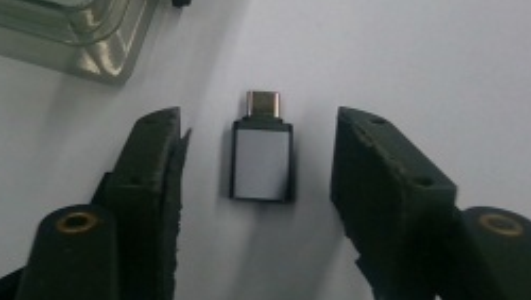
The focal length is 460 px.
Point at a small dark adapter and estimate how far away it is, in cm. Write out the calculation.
Pixel: (260, 132)
Edges: (261, 92), (261, 201)
Size in the image = 201 - 92 = 109 px
Physical size ≈ 2.8 cm
Depth = focal length * physical size / size in the image = 460 * 2.8 / 109 = 11.8 cm
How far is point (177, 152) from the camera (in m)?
0.093
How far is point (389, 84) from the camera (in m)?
0.122
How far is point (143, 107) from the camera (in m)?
0.118
